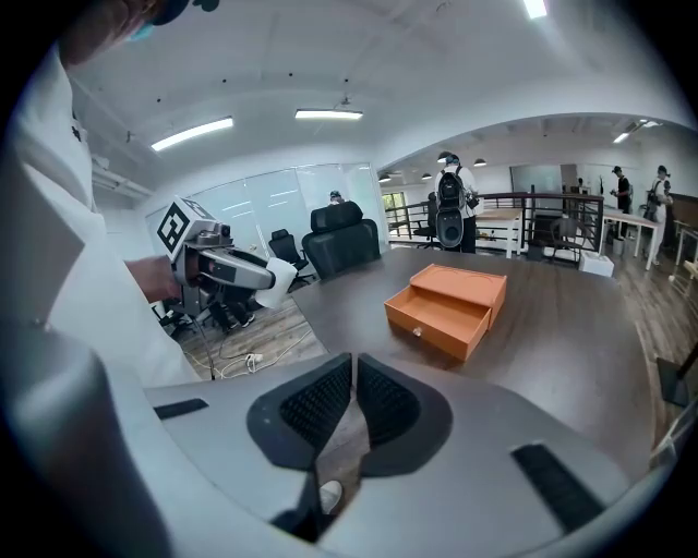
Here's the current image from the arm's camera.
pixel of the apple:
no apple in view
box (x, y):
(447, 307)
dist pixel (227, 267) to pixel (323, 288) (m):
0.7
